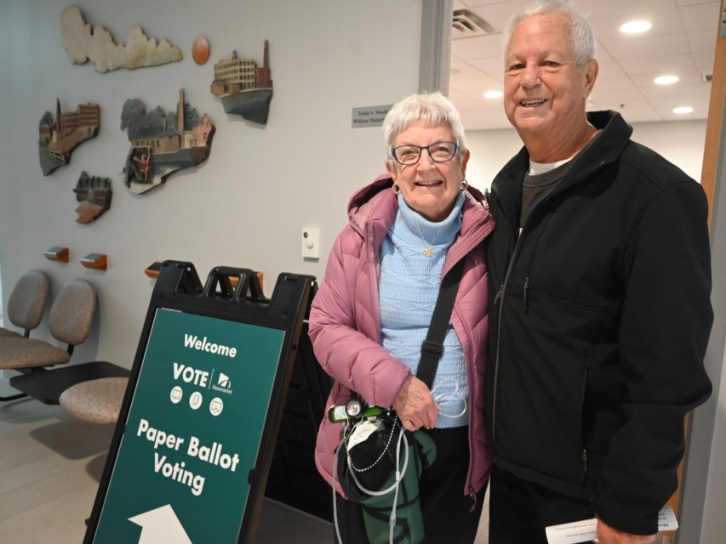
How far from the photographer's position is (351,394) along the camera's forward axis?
1.37 metres

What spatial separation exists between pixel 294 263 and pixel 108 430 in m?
1.76

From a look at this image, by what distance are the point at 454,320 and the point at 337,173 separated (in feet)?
3.92

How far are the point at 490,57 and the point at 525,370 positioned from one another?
475 cm

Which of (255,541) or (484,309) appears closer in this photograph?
(484,309)

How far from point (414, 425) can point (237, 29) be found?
81.8 inches

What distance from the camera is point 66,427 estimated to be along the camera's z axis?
3.20 m

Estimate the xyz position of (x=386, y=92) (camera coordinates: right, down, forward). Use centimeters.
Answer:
(10, -71, 205)

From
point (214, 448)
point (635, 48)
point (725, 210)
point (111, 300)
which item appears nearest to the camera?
point (725, 210)

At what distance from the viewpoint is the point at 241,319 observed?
1.93 metres

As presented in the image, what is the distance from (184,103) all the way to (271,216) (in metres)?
0.81

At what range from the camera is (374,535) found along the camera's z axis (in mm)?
1259

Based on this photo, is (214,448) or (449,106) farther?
(214,448)

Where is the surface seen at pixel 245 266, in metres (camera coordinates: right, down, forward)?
(-0.58, -0.03, 2.57)

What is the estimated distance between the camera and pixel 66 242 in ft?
11.3

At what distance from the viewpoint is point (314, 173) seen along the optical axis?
2.29 m

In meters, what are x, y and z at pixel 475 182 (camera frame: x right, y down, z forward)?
(2.29, -1.83, 10.48)

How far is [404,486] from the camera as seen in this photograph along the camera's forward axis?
1.20 metres

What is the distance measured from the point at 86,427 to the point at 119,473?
57.9 inches

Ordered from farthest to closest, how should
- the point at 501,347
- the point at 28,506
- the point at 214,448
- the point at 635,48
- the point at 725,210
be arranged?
the point at 635,48, the point at 28,506, the point at 214,448, the point at 725,210, the point at 501,347

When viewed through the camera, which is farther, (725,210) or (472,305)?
(725,210)

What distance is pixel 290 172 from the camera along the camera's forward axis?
2364 mm

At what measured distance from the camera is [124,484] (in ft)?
6.36
